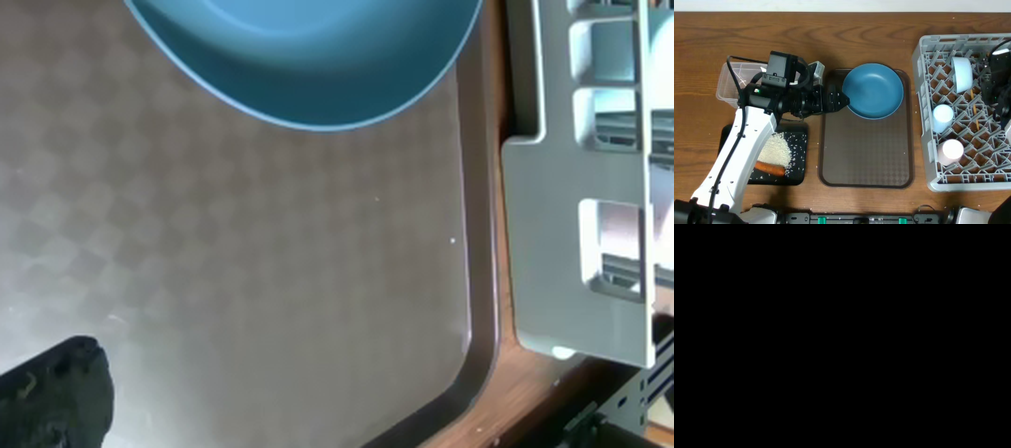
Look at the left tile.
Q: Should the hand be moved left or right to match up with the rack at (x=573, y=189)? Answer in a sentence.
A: In the photo, the rack at (x=573, y=189) is found to the right of the gripper.
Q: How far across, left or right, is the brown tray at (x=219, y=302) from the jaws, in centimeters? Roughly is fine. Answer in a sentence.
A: In the left-right direction, the brown tray at (x=219, y=302) is displaced from the claw by 8 centimeters to the left.
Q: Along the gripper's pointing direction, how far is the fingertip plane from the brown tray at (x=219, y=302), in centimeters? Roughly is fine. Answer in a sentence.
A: The along-axis distance from the fingertips to the brown tray at (x=219, y=302) works out to 15 centimeters.
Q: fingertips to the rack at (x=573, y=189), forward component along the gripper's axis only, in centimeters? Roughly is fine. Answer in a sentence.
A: In the pointing direction, the distance still to close between the jaws and the rack at (x=573, y=189) is 27 centimeters.
